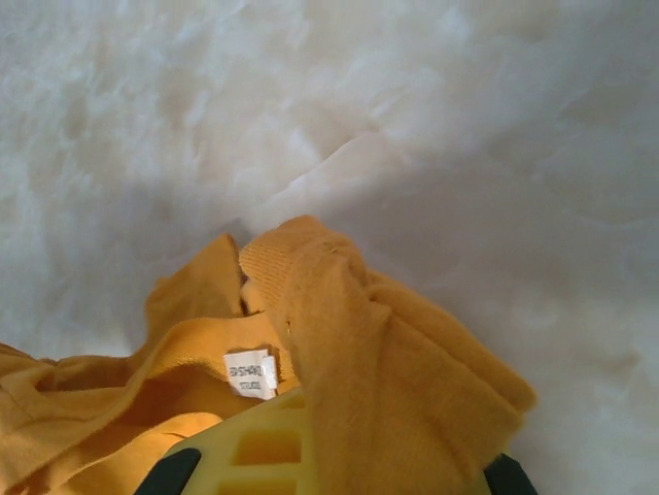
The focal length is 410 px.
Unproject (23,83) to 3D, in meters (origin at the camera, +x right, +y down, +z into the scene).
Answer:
(-0.303, -0.167, 0.396)

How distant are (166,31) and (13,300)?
28.8 centimetres

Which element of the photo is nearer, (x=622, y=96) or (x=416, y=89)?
(x=622, y=96)

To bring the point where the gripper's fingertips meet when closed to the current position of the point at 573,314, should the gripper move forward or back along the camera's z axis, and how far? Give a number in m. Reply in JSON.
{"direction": "forward", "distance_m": 0.042}

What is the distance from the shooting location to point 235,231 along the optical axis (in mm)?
224

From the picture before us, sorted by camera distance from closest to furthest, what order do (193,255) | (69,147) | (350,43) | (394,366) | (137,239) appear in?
(394,366) < (350,43) < (193,255) < (137,239) < (69,147)

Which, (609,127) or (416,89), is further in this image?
(416,89)

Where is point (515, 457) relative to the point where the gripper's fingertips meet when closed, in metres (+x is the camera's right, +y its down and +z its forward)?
(0.065, 0.038, 0.049)

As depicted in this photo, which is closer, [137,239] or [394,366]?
[394,366]

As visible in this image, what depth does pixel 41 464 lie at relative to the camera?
5.06 inches

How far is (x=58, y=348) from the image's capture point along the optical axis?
0.324m

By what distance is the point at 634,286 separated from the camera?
0.417ft

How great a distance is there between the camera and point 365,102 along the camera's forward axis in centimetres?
18.5

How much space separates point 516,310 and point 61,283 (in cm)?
34.1

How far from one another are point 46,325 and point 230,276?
246 millimetres

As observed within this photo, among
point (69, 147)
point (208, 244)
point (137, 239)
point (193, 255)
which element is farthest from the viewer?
point (69, 147)

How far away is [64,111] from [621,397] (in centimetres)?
42.3

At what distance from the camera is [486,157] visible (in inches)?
6.08

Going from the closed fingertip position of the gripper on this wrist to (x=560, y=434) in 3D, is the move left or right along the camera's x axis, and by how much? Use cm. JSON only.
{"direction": "right", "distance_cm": 7.7}

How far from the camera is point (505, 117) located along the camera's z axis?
15.2 centimetres

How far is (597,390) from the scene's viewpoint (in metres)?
0.131

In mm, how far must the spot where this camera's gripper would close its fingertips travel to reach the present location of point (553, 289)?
92

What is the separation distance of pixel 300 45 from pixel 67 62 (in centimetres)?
26.2

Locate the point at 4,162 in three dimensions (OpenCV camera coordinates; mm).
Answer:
(-332, -91, 410)

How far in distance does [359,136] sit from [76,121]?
0.274 m

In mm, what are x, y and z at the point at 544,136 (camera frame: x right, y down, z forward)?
(77, -41, 144)

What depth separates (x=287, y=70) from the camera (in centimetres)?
21.1
